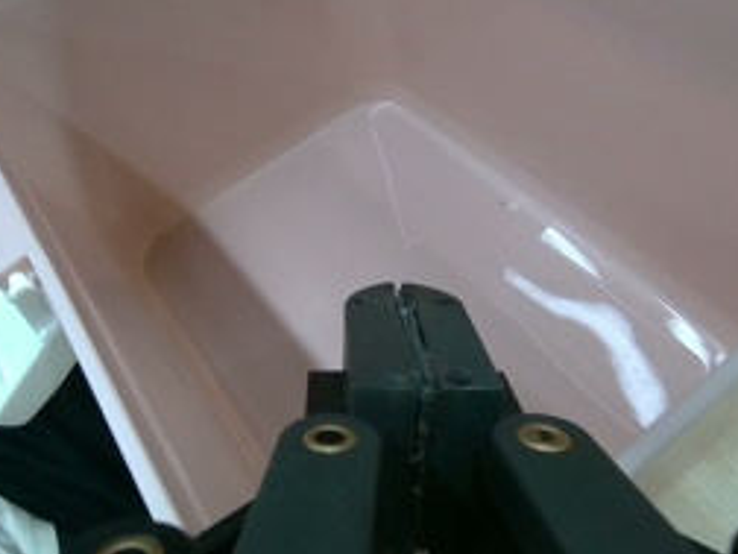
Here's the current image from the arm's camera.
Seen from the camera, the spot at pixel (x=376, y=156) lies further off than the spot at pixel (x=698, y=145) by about 11.1 cm.
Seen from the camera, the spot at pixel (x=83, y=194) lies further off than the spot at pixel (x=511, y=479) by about 17.8 cm.
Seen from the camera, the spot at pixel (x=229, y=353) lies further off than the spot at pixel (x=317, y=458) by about 17.6 cm.
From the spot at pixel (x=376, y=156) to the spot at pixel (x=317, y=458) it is 23.5 cm.
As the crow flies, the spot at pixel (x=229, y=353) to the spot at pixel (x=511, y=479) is 19.1 cm.
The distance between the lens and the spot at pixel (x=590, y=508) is 6.0 cm.
